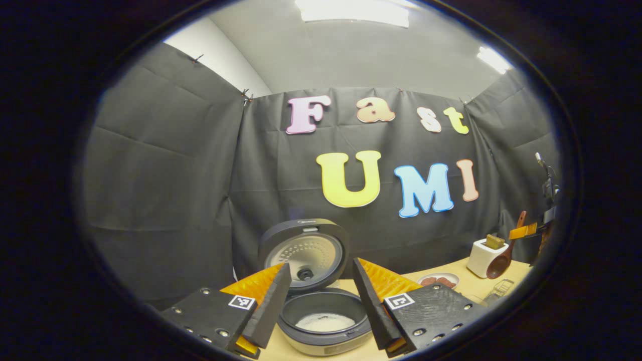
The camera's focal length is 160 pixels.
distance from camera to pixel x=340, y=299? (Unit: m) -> around 0.323 m
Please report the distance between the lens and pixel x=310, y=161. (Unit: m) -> around 0.891 m
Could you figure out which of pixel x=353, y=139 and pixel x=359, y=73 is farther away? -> pixel x=359, y=73
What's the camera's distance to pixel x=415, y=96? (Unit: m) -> around 0.976 m
